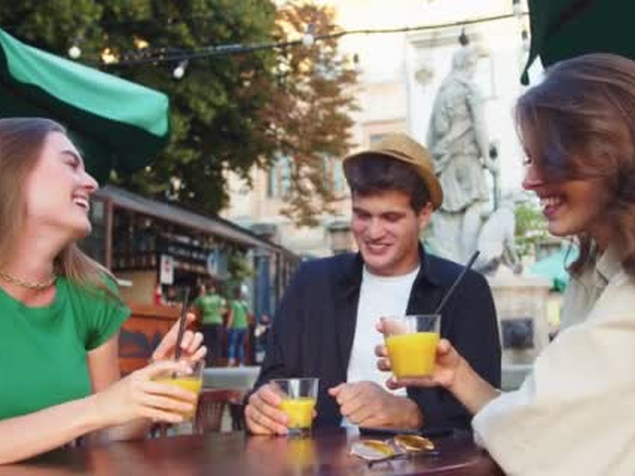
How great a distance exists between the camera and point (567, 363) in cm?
141

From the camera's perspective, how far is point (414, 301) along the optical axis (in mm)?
2812

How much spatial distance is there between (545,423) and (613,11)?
213cm

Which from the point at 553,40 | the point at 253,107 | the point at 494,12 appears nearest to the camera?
the point at 553,40

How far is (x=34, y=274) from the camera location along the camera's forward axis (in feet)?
7.21

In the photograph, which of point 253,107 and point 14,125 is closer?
point 14,125

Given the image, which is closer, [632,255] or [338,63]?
[632,255]

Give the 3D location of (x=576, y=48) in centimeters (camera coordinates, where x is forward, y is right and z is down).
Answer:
(311, 103, -76)

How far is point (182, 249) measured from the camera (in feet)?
50.9

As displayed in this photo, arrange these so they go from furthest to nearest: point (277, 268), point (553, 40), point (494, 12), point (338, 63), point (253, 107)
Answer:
point (494, 12) > point (277, 268) > point (338, 63) > point (253, 107) > point (553, 40)

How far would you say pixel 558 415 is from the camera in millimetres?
1380

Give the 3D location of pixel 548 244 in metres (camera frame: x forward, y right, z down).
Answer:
(27.06, 7.99, 0.23)

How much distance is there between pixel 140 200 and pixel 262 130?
9.86 ft

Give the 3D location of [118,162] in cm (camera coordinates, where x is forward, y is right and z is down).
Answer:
(461, -117, -44)

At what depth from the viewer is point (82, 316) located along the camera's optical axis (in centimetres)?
230

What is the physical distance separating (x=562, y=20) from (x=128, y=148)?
2.47 meters

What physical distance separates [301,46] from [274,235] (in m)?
15.1

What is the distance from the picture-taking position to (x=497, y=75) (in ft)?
88.8

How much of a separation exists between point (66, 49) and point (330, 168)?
8.02 m

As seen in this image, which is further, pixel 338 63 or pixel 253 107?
pixel 338 63

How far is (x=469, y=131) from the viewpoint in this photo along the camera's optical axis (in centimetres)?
908

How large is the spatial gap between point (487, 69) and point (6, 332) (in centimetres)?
2688

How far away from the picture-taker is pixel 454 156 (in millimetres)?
9068
